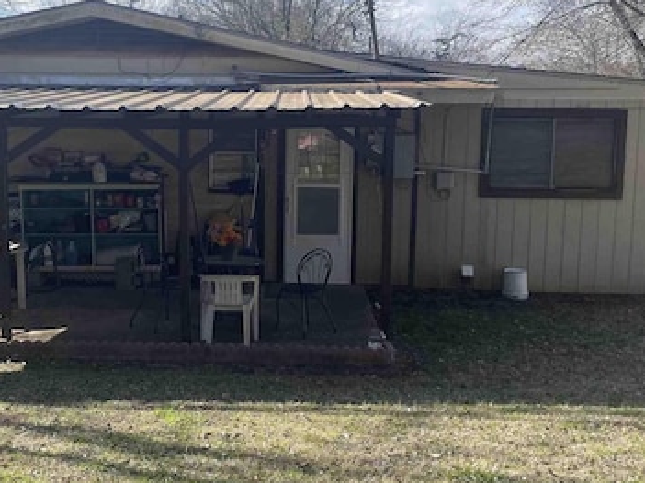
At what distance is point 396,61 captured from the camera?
27.8ft

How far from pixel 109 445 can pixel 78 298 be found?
11.8 ft

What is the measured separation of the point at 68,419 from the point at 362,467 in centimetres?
185

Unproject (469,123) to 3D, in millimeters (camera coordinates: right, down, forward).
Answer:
(1624, -1318, 8385)

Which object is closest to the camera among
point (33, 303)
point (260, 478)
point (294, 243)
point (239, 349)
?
point (260, 478)

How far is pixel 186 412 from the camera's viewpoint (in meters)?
4.67

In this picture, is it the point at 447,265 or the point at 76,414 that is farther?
the point at 447,265

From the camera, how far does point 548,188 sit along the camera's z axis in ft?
27.9

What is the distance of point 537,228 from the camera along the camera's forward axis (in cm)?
860

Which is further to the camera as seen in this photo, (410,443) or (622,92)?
(622,92)

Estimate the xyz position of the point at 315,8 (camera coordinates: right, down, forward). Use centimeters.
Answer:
(-29, -834, 2622)

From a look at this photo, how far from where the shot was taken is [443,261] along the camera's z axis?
8.68 meters

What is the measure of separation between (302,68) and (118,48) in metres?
2.02

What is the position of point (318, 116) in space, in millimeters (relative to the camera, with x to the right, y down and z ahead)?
(-34, -945, 5574)

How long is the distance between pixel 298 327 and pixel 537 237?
11.4 feet

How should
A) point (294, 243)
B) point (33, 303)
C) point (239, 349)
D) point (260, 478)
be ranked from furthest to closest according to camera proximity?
point (294, 243) → point (33, 303) → point (239, 349) → point (260, 478)

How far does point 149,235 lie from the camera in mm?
8188

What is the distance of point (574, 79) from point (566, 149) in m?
0.80

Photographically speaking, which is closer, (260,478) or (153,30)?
(260,478)

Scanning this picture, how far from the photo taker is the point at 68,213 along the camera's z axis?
26.7 ft

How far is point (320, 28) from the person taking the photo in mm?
26560

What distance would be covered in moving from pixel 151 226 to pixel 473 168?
3659 millimetres

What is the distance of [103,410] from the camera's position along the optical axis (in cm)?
463
